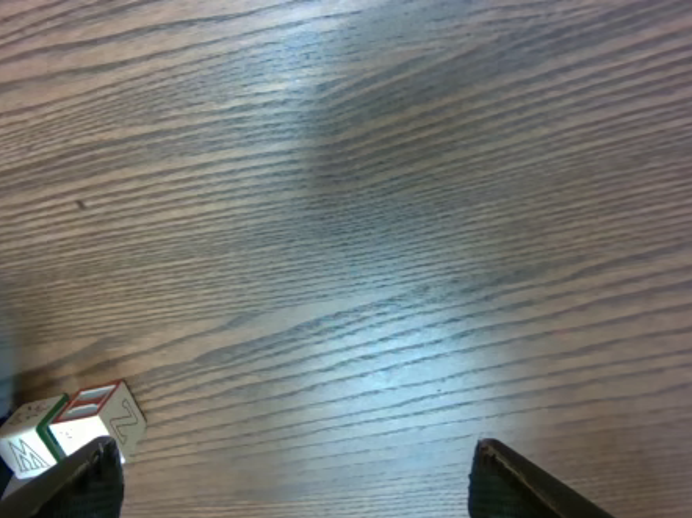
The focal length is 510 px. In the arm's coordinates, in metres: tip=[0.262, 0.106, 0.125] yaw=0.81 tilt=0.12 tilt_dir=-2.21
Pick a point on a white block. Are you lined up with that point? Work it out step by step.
White block: pixel (100, 413)
Spot straight below the gripper: (333, 227)
Gap right in the image ≈ -0.108 m
Gap up in the image ≈ -0.092 m
Image right, in the arm's axes = (cos(yaw), sin(yaw)) = (cos(0.81), sin(0.81)) = (0.689, 0.724)
Image up, in the arm's axes = (-sin(yaw), cos(yaw)) = (-0.724, 0.689)
Move = gap right · image right + gap up · image up = -0.108 · (0.689, 0.724) + (-0.092) · (-0.724, 0.689) = (-0.008, -0.142) m
Target = tip + move = (0.262, 0.106) + (-0.008, -0.142) = (0.254, -0.036) m
Length of the move = √((-0.008)² + (-0.142)²) = 0.142 m
Lined up (within 0.02 m)? 0.142 ≥ 0.02, so no
